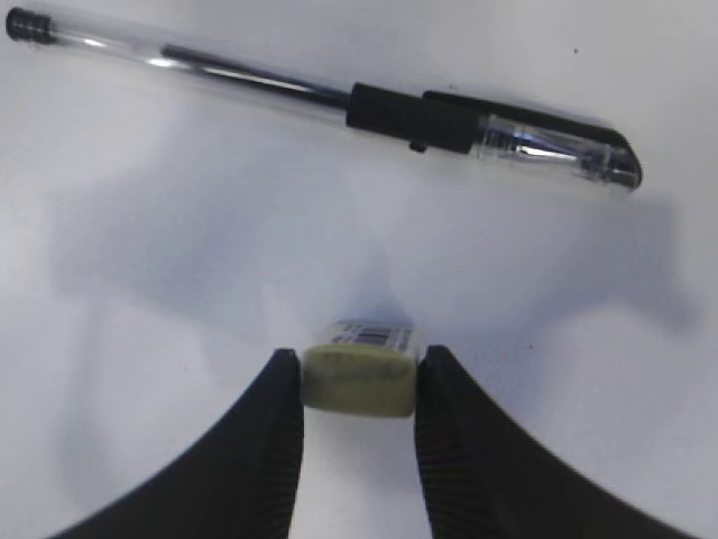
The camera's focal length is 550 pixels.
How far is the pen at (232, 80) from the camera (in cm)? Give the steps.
Actual span ~ 15.4 cm
Edges: (8, 35), (639, 164)
Span in the image = sqrt((639 - 8)**2 + (164 - 35)**2) = 644 px
Depth = focal length * actual span / span in the image = 550 * 15.4 / 644 = 13.2 cm
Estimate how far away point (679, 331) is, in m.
0.14
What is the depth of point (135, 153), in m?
0.14
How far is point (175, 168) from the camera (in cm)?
14.1
